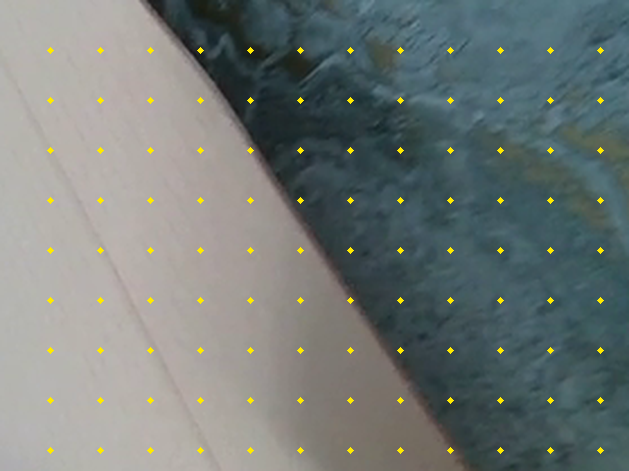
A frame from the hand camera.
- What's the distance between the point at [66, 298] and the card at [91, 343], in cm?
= 1.0
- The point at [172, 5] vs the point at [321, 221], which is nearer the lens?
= point at [321, 221]
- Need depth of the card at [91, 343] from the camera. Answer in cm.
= 15.3
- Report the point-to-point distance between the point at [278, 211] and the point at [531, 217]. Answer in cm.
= 3.4
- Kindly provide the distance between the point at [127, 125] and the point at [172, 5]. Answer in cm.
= 2.3
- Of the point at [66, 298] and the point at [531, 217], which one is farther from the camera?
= point at [66, 298]
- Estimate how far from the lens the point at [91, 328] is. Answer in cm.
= 15.2
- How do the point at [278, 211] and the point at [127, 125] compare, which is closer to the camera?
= point at [278, 211]
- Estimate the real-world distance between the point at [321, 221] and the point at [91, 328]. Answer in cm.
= 5.2
